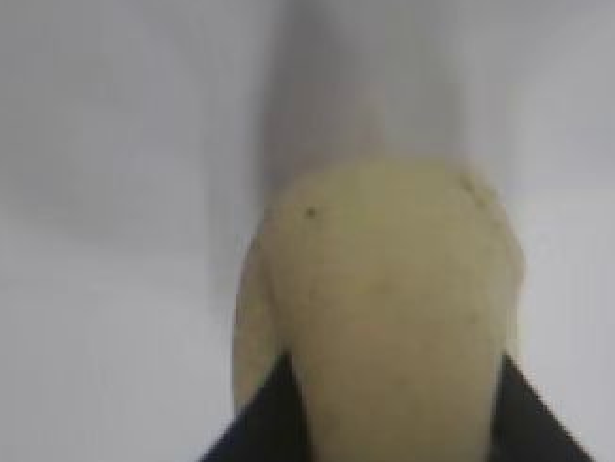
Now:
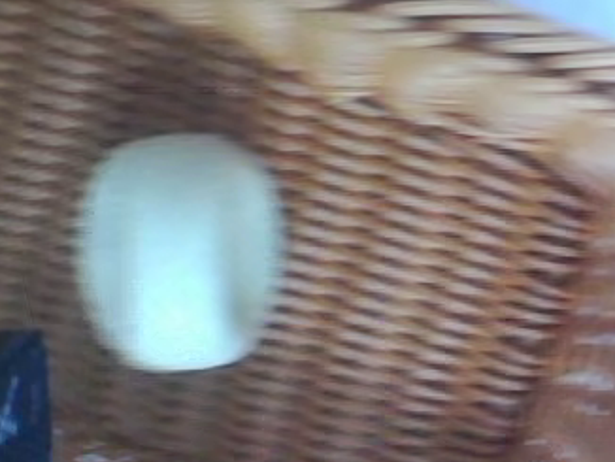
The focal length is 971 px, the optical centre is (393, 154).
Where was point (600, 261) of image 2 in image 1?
out of view
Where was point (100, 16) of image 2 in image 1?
out of view
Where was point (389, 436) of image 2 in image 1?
out of view
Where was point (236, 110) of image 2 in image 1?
out of view
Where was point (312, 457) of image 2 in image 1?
out of view
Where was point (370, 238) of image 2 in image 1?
out of view
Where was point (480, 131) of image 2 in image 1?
out of view
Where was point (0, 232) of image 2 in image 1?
out of view
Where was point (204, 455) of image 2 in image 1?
out of view
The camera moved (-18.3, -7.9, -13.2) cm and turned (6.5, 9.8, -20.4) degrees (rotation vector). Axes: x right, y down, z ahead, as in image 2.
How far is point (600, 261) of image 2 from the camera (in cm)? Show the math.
Same point in image 1: out of view, so can't triangulate
Depth by eye ≈ 26.3 cm
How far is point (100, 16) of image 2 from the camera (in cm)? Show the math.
Same point in image 1: out of view, so can't triangulate
Depth by eye ≈ 25.7 cm
